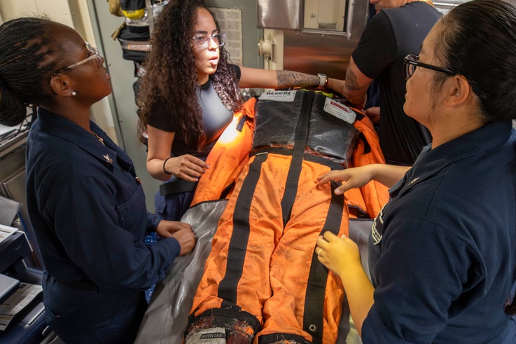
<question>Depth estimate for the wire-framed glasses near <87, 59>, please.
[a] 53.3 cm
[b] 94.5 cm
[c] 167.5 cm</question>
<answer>[b] 94.5 cm</answer>
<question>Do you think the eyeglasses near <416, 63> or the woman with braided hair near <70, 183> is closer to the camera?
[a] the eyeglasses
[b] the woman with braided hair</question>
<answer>[a] the eyeglasses</answer>
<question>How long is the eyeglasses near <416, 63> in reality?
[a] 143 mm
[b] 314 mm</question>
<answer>[a] 143 mm</answer>
